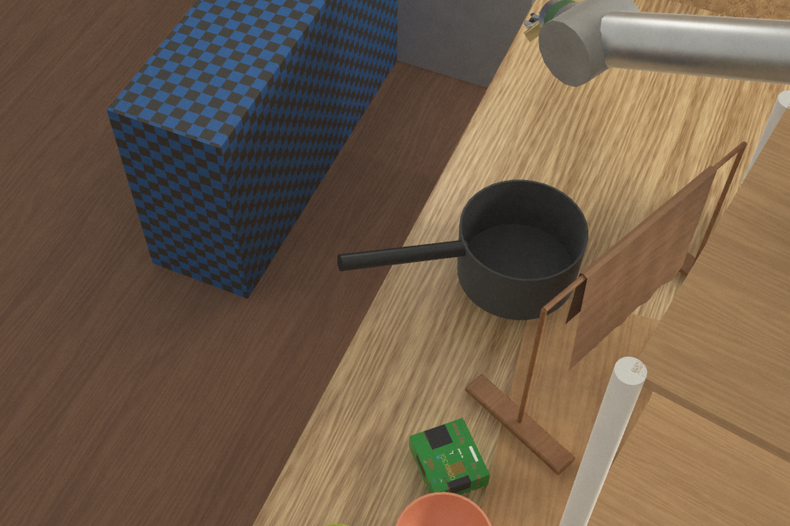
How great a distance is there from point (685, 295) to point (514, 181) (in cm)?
75.6

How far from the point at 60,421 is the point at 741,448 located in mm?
1485

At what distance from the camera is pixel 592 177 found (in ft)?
5.12

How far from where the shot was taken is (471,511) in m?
1.22

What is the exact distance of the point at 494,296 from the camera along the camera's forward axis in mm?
1375

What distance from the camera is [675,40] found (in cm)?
130.4

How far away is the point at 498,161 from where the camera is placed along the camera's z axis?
157.9 centimetres

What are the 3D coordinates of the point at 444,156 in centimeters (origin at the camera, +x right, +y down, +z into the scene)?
(11.8, -25.3, 248.8)

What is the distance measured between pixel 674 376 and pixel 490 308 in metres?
0.76

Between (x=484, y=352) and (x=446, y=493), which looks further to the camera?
(x=484, y=352)

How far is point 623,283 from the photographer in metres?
1.22

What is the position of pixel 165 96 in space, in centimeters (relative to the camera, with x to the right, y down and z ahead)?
(-42.1, -30.6, 192.3)

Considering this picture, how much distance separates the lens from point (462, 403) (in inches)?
52.50

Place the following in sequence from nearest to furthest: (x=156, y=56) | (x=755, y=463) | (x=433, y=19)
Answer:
1. (x=755, y=463)
2. (x=156, y=56)
3. (x=433, y=19)

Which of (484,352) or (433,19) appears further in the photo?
(433,19)

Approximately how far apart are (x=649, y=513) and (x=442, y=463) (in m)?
0.37

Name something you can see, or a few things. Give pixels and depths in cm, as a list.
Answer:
- pot (508, 245): 147.6 cm

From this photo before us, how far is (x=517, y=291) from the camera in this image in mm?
1350
